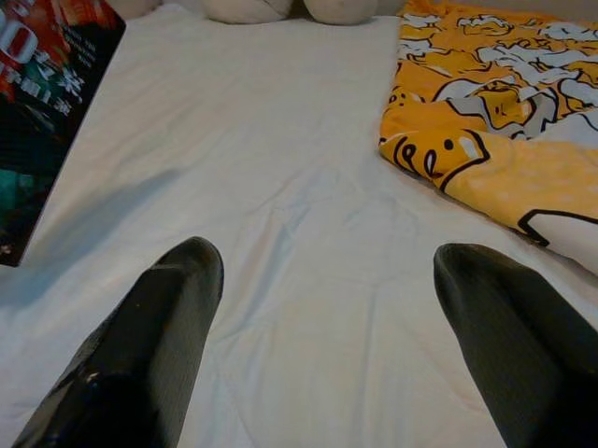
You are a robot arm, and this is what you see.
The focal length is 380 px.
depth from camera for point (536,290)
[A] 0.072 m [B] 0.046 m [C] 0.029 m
A
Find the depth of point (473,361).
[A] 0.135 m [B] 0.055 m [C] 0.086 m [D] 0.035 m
C
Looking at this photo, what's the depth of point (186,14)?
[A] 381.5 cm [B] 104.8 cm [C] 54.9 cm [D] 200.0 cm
B
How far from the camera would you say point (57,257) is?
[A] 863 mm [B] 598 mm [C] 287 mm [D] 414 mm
C
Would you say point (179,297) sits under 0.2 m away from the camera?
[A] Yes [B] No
A
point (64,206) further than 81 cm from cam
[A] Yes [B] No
B
